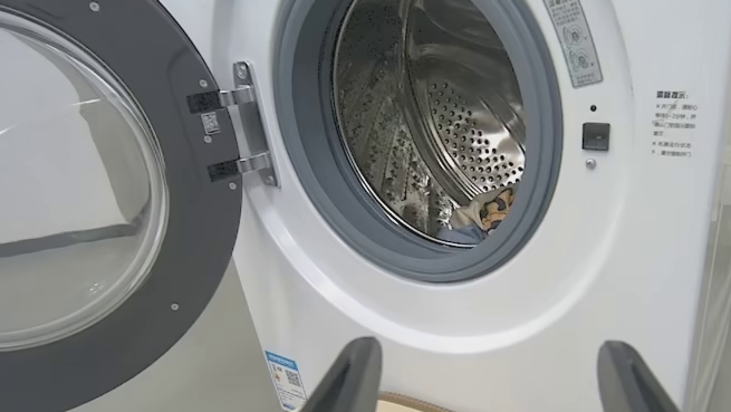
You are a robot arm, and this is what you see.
- Which of these is closer to the viewer: the spot at pixel (491,166) or the spot at pixel (701,357)?
- The spot at pixel (701,357)
- Can you tell how far the spot at pixel (201,87) is from the camera? Use centimeters. A rough figure will do.
- Roughly 58 centimeters
- What is the distance between the camera and the spot at pixel (315,66)? Use centimeters. A rough figure will do.
- Roughly 59 centimeters
- Distance of the spot at pixel (491,166) relative to the spot at pixel (701,357)? Use centimeters. A rough figure will do.
- Roughly 40 centimeters
- Please compare the spot at pixel (395,227) and the spot at pixel (124,165) and say which is nearer to the camera.
- The spot at pixel (124,165)
- Estimate how far from the lens the spot at pixel (346,19) is. Use centimeters. A rough figure will do.
- Roughly 59 centimeters
